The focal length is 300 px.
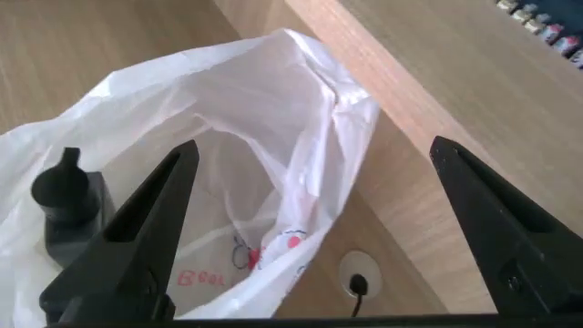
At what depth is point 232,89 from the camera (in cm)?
32.4

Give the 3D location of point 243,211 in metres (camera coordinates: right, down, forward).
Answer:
(-0.057, 0.059, 0.363)

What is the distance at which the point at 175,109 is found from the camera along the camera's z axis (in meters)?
0.323

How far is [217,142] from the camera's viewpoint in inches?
14.87

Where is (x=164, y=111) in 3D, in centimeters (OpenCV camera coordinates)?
(-13.5, -5.6, 31.7)

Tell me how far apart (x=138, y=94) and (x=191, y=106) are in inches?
2.63

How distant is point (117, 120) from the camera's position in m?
0.290

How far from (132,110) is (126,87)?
0.119 ft

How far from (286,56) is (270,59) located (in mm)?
17

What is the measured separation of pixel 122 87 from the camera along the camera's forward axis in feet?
0.839

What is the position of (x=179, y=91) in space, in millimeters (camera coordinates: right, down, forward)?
(-115, -75, 307)

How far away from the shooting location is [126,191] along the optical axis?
319 millimetres

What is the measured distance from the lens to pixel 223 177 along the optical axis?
0.374m

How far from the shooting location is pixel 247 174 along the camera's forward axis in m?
0.376

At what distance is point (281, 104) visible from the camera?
0.325 m
